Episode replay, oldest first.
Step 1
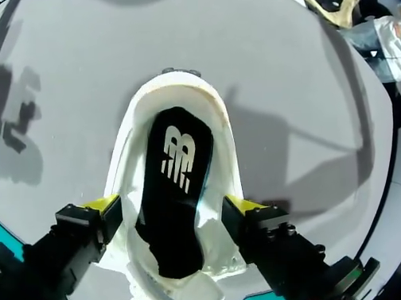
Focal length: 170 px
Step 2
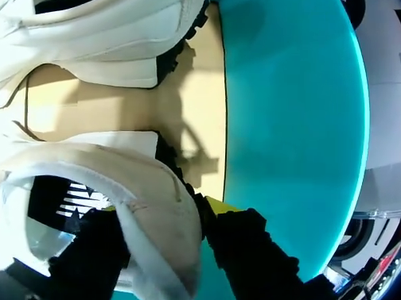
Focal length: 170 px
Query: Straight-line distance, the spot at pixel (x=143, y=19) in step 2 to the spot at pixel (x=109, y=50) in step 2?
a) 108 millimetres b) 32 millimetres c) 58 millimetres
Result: b) 32 millimetres
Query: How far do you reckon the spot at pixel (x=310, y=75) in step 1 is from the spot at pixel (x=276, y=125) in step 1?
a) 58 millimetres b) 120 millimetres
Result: b) 120 millimetres
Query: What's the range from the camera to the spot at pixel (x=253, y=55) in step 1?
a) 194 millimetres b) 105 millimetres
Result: a) 194 millimetres
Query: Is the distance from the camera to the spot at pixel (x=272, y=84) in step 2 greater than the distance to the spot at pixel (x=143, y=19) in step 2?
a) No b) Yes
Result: b) Yes
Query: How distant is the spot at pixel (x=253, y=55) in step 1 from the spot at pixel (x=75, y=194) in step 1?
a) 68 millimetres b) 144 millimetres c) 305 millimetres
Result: c) 305 millimetres
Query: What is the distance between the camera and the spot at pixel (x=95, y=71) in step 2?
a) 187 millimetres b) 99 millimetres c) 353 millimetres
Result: b) 99 millimetres
